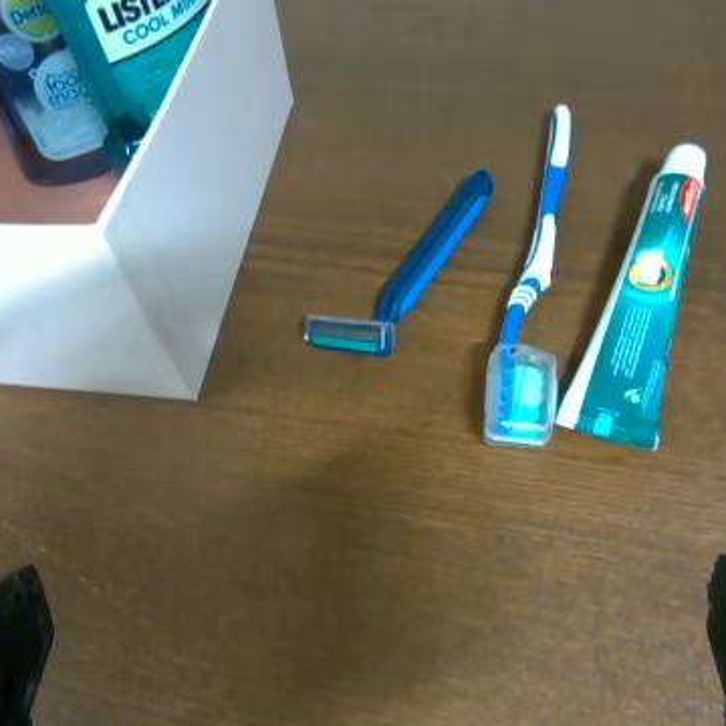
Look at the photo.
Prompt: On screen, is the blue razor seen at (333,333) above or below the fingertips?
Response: Above.

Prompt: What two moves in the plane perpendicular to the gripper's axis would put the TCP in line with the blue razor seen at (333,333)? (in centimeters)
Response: 1.2 cm to the left, 2.8 cm down.

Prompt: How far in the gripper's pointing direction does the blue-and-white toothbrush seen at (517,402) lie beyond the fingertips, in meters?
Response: 0.131 m.

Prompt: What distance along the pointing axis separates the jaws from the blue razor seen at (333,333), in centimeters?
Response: 17.0 cm.

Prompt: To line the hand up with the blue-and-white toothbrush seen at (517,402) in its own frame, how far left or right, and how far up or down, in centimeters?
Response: 5.4 cm to the right, 3.8 cm down.

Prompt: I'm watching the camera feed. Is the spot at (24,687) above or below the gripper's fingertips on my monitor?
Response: Below.

